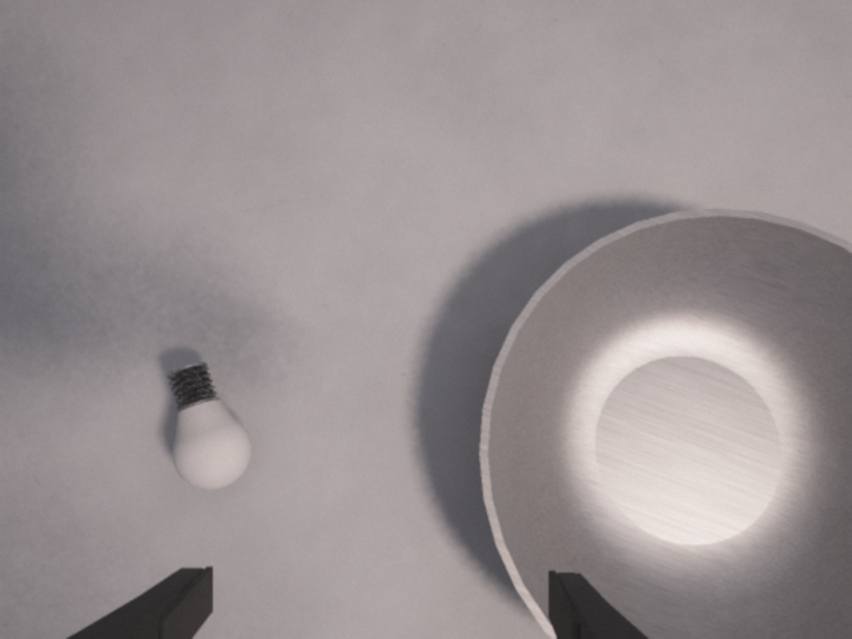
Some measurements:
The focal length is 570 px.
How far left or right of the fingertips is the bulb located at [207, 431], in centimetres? My estimate is 7.9 cm to the left.
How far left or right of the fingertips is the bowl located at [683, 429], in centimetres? My estimate is 11.6 cm to the right.
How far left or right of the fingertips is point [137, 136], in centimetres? My estimate is 13.3 cm to the left.
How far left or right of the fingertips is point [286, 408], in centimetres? My estimate is 5.5 cm to the left.
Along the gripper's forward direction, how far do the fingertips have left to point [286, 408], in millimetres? Around 147 mm to go.
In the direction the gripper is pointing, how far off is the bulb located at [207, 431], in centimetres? About 11.7 cm.
